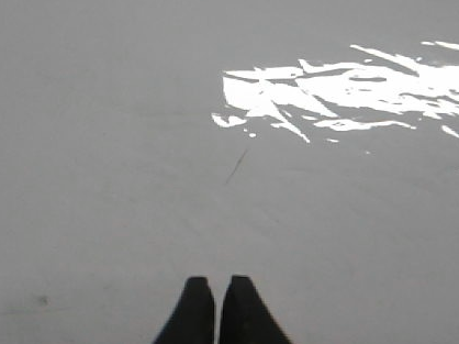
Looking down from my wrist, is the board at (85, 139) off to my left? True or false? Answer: True
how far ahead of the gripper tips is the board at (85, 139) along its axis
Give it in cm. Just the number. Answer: 10.4
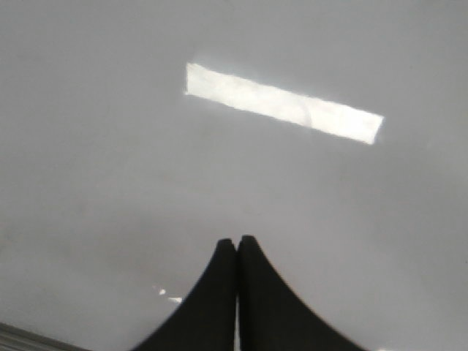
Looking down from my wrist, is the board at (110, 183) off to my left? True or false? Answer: True
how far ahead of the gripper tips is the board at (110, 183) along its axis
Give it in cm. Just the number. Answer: 8.6
